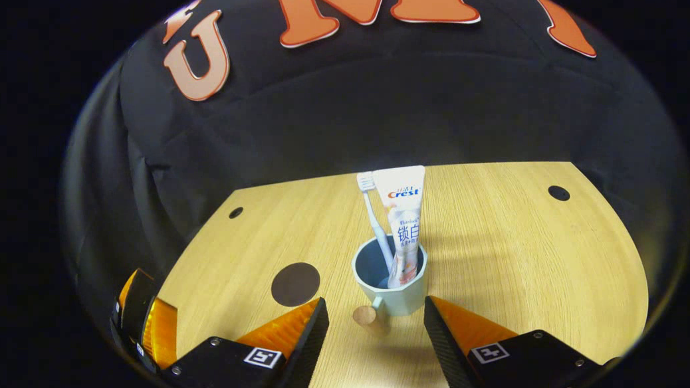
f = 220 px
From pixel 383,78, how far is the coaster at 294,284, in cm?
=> I'd say 43.7 cm.
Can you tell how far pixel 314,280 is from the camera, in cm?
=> 31.1 cm or so.
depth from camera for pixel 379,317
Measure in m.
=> It's about 0.170 m away.
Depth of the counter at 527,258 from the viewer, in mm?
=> That's 215 mm.
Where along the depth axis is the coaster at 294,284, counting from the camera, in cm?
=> The depth is 31.5 cm.
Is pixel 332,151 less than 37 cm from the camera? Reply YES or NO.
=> NO
